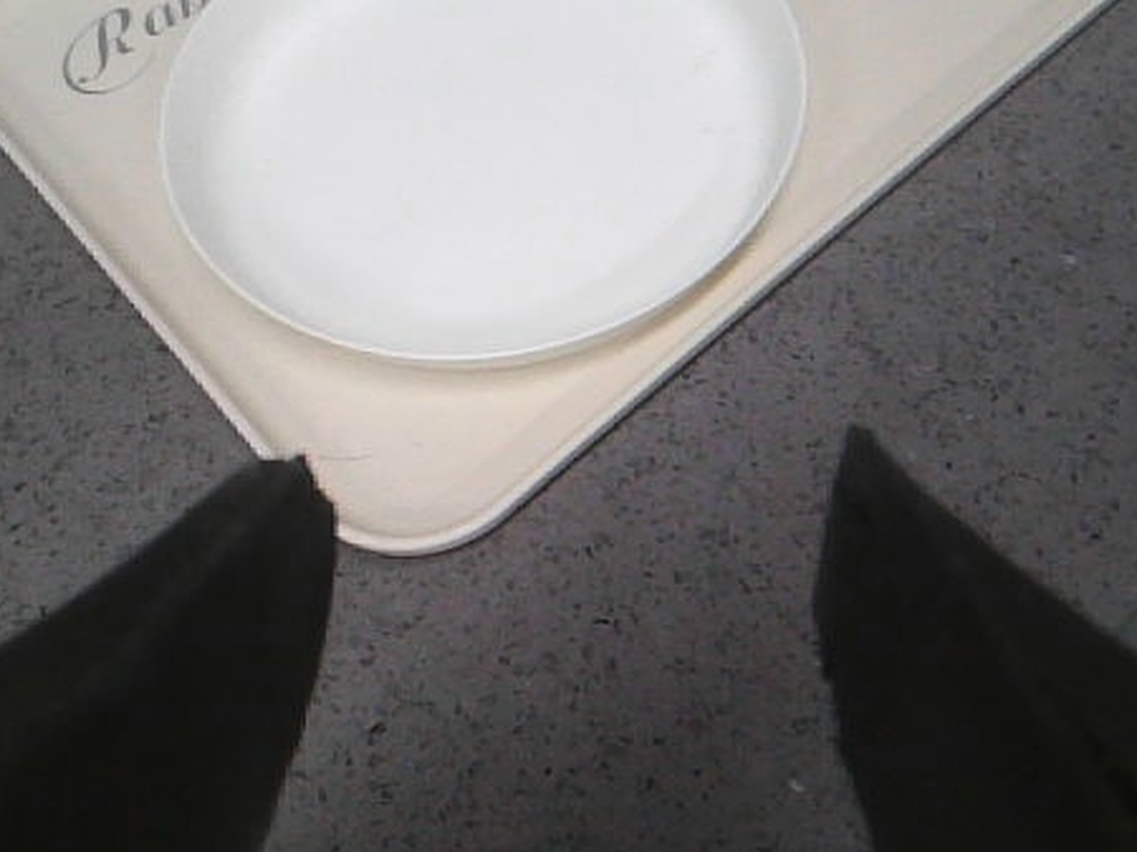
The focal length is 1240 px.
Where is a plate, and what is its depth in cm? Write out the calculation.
Location: (491, 107)
Endpoints: (162, 116), (802, 116)
Apparent size = 802 − 162 = 640 px
Real size ≈ 18.2 cm
Distance = focal length × real size / apparent size = 1240 × 18.2 / 640 = 35.3 cm
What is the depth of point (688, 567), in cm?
29.1
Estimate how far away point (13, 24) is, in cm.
40.9
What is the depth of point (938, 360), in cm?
31.7
